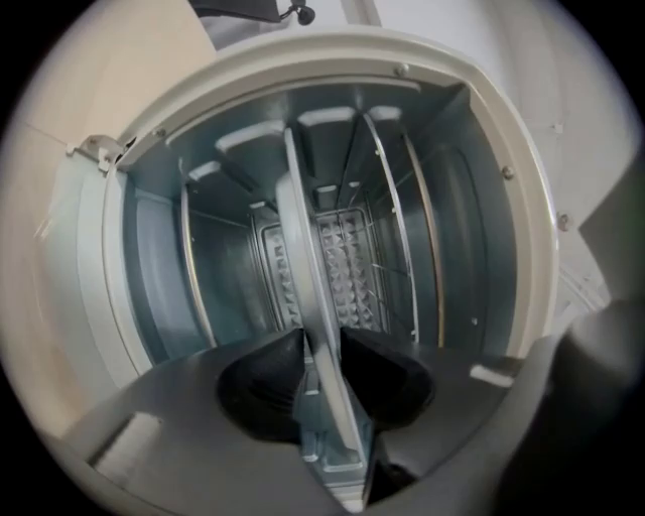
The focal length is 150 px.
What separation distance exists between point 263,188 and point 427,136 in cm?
14.8

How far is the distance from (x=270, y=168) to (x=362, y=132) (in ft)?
0.242

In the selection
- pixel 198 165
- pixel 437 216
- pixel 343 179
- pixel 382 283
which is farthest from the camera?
pixel 382 283

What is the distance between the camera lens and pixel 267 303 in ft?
0.845

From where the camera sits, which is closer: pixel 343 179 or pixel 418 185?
pixel 418 185

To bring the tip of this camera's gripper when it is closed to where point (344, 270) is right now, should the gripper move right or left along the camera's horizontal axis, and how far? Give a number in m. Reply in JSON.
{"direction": "right", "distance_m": 0.026}

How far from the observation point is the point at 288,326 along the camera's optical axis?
27.4 cm

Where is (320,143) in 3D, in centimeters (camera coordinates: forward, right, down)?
(9.0, -0.3, -7.9)

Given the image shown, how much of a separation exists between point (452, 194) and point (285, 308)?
289 mm

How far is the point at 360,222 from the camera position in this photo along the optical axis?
0.274m

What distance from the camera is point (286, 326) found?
0.273m

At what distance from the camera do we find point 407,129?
79 mm

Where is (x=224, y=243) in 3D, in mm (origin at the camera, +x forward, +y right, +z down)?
(180, -135, -19)

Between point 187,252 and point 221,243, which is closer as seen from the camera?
point 187,252

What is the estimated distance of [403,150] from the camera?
0.336ft

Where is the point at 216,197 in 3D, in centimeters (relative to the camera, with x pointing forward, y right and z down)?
(12.2, -10.5, -5.9)

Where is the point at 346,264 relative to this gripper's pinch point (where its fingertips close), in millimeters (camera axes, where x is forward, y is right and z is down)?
(167, 30, -41)

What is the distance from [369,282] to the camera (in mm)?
279

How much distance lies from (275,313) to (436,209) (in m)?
0.281

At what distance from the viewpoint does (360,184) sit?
0.179 metres

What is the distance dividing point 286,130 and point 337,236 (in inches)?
8.31

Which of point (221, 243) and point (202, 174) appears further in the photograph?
point (221, 243)

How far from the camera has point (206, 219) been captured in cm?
14.6

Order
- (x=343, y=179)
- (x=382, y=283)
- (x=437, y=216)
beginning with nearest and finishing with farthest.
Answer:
(x=437, y=216) → (x=343, y=179) → (x=382, y=283)

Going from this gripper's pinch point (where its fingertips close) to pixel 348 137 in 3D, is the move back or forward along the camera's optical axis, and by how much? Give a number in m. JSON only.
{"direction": "back", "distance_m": 0.023}

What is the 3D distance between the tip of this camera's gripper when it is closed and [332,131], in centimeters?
13.7

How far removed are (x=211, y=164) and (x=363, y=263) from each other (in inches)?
10.19
